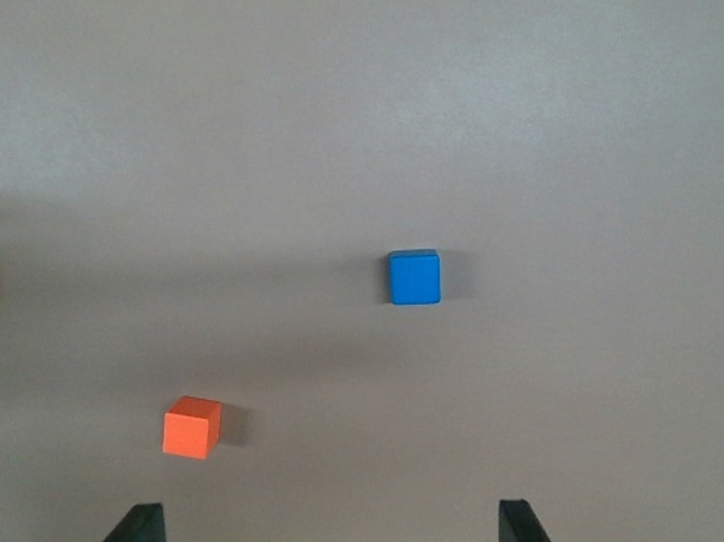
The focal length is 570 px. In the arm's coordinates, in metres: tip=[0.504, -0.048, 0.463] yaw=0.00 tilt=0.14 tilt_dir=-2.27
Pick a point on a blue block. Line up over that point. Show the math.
Blue block: pixel (414, 268)
Spot straight below the gripper: (392, 271)
Gap right in the picture ≈ 0.022 m
Gap up in the picture ≈ 0.003 m
Picture right, in the arm's axes = (cos(yaw), sin(yaw)) = (cos(0.00), sin(0.00)) = (1.000, 0.000)
Picture up, in the arm's axes = (-sin(yaw), cos(yaw)) = (0.000, 1.000)
Move = gap right × picture right + gap up × picture up = 0.022 × (1.000, 0.000) + 0.003 × (0.000, 1.000) = (0.022, 0.003) m
New position = tip + move = (0.504, -0.048) + (0.022, 0.003) = (0.526, -0.045) m
Length of the move = √(0.022² + 0.003²) = 0.022 m
Lined up before the move (within 0.02 m)? 0.022 ≥ 0.02, so no
